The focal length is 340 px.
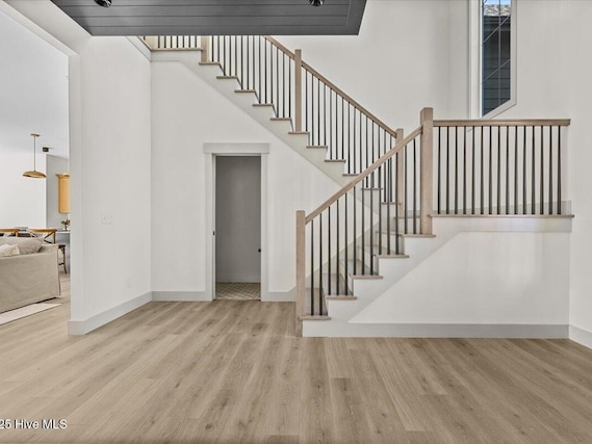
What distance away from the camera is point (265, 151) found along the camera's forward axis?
5.01 meters

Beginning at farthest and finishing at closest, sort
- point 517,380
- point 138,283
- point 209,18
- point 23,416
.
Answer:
point 138,283 → point 209,18 → point 517,380 → point 23,416

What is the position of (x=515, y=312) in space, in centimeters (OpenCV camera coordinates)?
(220, 91, 338)

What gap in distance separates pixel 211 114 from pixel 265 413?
4.17 metres

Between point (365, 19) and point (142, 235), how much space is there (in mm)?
4935

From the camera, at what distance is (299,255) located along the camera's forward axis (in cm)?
344

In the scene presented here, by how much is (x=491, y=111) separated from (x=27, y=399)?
589cm

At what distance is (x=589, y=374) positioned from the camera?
8.36 feet

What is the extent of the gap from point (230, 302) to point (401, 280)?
261 cm

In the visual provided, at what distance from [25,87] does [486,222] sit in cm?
661

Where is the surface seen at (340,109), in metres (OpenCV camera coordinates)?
(0.71, -1.79, 5.43)

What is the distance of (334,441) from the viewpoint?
1.81m

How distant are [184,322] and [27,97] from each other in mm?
4722

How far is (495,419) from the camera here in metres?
1.99

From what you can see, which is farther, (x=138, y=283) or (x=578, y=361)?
(x=138, y=283)

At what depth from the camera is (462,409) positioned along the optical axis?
210cm

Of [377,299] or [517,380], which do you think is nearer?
[517,380]

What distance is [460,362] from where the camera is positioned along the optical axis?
2799 mm

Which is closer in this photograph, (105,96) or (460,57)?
(105,96)

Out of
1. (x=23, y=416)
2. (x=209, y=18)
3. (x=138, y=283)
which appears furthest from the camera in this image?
(x=138, y=283)

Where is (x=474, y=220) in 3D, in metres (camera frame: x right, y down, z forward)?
(1.79, -0.01, 3.38)

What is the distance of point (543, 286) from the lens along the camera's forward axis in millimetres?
3363

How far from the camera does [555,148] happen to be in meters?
3.57
